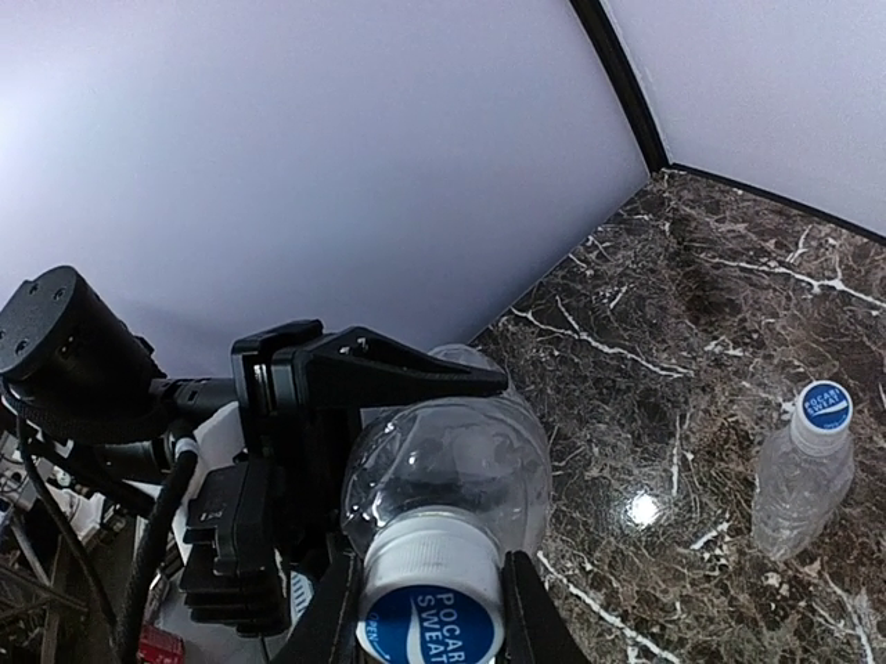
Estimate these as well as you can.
> Euclidean distance, fingertips → the blue label at pixel (420, 623)?
0.017m
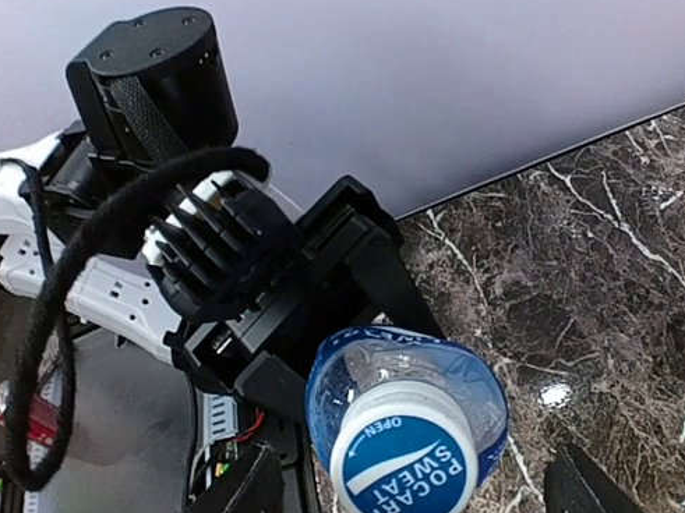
> Euclidean distance, fingertips → the bottle cap at pixel (403, 456)?
(A) 0.026m
(B) 0.088m
(C) 0.014m
(D) 0.048m
(C)
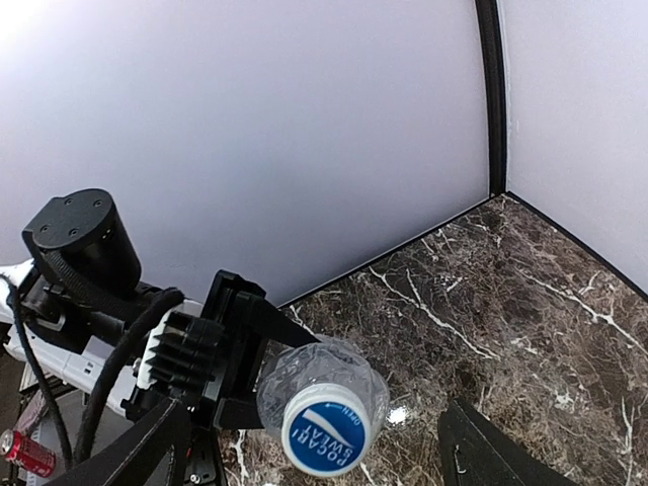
> Euclidean distance, fingertips → the blue label at pixel (327, 430)?
0.012m
